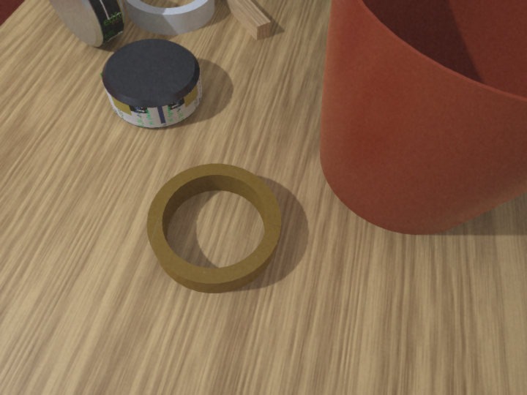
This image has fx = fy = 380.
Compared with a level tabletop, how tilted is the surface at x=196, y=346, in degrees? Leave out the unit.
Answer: 0
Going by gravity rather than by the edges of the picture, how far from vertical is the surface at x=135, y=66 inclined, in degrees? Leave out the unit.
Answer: 90
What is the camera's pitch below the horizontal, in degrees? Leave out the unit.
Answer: 60
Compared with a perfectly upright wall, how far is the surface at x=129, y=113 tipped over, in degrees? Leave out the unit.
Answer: 0
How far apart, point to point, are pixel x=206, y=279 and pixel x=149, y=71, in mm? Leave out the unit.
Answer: 192
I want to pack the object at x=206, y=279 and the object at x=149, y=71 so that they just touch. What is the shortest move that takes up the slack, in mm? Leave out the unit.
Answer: 64
